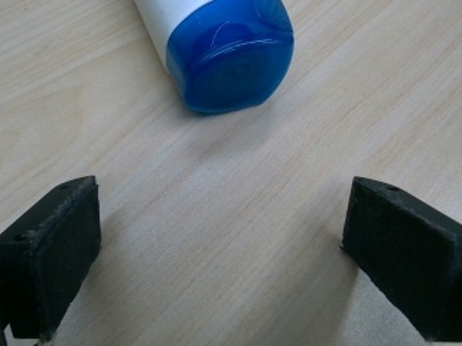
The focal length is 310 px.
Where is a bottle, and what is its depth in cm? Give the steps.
Pixel: (223, 41)
Edge pixels: (160, 56), (290, 56)
Apparent size = 290 − 160 = 130 px
True size ≈ 4.7 cm
Depth = focal length × true size / apparent size = 310 × 4.7 / 130 = 11.2 cm
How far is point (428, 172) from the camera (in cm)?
11.7
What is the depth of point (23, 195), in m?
0.11
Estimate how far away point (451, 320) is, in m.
0.06
